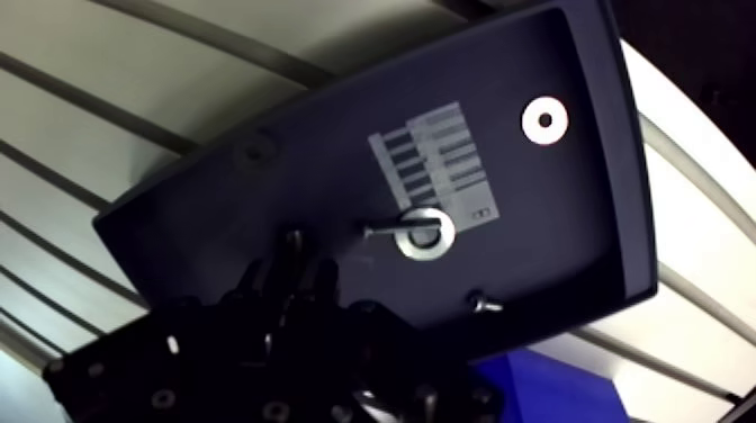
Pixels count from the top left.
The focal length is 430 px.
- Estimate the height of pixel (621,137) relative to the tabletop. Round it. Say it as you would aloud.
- Three centimetres.
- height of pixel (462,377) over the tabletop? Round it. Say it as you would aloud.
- Nine centimetres.
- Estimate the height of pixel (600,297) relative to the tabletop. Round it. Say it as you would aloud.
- Two centimetres.
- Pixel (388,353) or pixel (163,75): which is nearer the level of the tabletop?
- Pixel (163,75).
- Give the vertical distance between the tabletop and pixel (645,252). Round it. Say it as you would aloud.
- Three centimetres.
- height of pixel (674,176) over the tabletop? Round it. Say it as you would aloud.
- Zero centimetres.
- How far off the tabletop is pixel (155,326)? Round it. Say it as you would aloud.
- Eight centimetres.
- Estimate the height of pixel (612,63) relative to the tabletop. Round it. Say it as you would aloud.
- Three centimetres.
